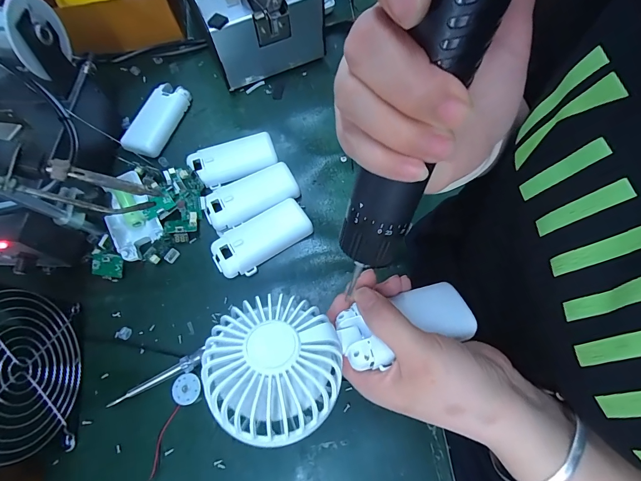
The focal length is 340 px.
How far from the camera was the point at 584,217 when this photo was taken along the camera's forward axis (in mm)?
193

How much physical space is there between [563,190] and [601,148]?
0.091ft

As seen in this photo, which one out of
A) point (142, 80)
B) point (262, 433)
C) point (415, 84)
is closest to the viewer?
point (415, 84)

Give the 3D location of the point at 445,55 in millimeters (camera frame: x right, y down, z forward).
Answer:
(46, -68, 126)

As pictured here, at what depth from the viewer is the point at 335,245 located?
12.72 inches

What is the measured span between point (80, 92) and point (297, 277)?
27.4 centimetres

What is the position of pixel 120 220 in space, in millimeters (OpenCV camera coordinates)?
(-195, -19, 331)

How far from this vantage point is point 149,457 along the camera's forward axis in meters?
0.269

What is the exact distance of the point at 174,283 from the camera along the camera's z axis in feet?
1.053

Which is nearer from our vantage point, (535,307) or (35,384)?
(535,307)

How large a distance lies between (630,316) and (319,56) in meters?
0.389

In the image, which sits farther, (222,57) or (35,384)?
(222,57)

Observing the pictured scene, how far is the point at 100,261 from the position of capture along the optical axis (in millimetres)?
318

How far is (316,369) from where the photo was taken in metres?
0.201

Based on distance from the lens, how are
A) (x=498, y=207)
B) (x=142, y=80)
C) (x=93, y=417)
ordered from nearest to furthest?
(x=498, y=207)
(x=93, y=417)
(x=142, y=80)

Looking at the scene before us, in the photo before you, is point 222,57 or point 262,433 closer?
point 262,433

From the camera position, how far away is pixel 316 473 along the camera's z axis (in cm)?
26.0

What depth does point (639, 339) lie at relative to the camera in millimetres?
164

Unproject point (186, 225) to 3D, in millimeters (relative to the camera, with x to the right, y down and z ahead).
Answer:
(-131, -15, 332)

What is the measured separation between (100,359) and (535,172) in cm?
37.3

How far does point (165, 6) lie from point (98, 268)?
1.039 feet

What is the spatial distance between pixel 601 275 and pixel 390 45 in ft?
0.555

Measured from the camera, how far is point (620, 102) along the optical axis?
0.584ft
